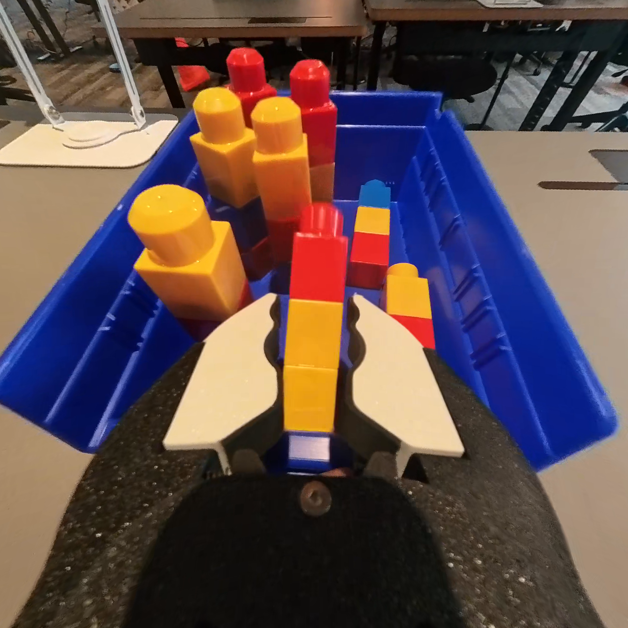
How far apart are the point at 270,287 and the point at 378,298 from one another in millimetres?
99

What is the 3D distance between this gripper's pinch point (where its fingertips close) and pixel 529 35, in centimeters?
184.7

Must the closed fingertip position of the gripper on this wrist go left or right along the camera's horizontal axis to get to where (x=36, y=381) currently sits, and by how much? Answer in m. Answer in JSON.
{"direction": "left", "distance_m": 0.111}

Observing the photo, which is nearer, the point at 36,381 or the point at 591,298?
the point at 36,381

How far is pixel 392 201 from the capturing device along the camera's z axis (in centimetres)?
30.9

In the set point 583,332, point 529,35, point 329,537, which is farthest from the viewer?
point 529,35

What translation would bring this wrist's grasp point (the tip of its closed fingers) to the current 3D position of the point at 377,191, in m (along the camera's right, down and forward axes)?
(0.066, -0.115, 0.127)

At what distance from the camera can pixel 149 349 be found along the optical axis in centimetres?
16.1

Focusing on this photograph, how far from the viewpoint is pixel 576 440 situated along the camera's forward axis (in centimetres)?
9.2

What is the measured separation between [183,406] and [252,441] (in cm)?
2.0

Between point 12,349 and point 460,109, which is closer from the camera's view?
point 12,349

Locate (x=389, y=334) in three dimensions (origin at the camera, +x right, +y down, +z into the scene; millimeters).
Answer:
(28, 7, 96)

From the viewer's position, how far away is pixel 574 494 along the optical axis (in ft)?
0.536

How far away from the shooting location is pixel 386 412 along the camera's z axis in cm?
6.8

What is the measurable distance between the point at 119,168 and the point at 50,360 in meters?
0.370

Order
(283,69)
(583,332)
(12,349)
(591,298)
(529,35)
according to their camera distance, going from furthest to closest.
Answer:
(283,69) → (529,35) → (591,298) → (583,332) → (12,349)

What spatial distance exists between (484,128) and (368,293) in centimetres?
266.7

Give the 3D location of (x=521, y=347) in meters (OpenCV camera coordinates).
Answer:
(0.093, 0.015, 0.118)

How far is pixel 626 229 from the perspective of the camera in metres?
0.322

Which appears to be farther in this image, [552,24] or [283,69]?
[283,69]

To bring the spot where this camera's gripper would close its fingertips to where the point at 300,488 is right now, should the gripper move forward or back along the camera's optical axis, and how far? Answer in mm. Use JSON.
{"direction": "back", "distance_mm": 93}

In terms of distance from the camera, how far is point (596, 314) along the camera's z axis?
0.250m

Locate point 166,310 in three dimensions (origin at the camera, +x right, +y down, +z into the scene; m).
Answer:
(-0.099, -0.003, 0.177)

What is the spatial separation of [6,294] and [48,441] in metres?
0.164

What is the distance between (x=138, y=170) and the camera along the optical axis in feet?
1.179

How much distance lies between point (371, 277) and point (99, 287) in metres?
0.188

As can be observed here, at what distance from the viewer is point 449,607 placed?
37 millimetres
